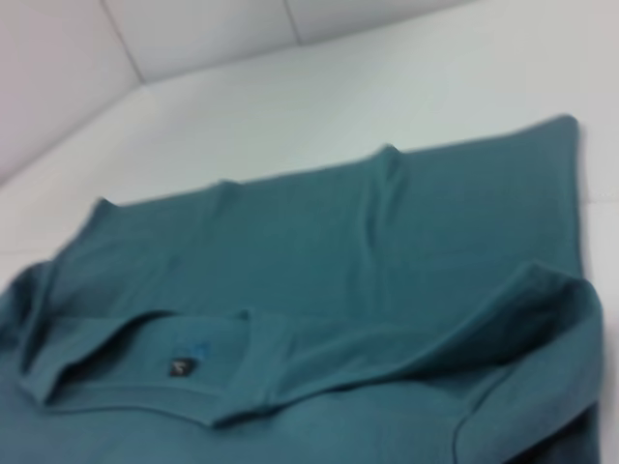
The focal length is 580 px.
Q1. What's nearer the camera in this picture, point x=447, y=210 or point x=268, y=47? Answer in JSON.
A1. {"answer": "point x=447, y=210"}

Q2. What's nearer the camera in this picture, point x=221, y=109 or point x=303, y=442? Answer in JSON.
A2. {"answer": "point x=303, y=442"}

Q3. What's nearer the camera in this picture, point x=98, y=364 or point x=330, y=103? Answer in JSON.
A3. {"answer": "point x=98, y=364"}

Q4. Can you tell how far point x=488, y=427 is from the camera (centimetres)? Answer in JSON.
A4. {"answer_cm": 26.8}

